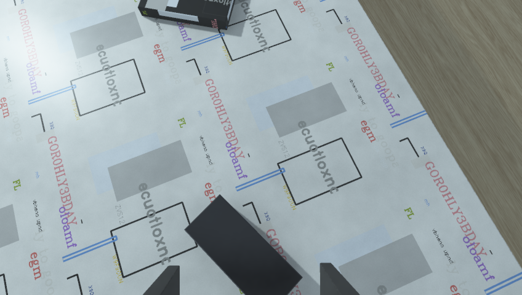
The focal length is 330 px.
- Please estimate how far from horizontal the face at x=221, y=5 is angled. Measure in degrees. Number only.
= 0
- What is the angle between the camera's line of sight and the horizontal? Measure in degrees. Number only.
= 73
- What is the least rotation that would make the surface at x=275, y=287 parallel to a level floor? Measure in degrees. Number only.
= 0
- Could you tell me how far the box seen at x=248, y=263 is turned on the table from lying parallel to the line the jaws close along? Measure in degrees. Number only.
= 45
